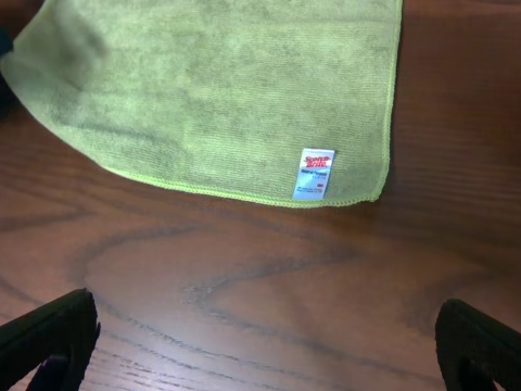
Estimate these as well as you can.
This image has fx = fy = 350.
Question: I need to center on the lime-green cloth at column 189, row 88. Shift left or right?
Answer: left

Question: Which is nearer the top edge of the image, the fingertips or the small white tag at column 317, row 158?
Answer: the small white tag at column 317, row 158

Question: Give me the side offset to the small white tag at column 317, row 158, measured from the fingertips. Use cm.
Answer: right 3.5 cm

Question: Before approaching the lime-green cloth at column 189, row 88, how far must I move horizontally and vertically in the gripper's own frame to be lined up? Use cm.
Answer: left 5.9 cm / up 3.3 cm

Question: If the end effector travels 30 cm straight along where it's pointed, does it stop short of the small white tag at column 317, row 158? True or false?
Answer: false

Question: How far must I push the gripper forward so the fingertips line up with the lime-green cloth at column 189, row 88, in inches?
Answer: approximately 8.0 in

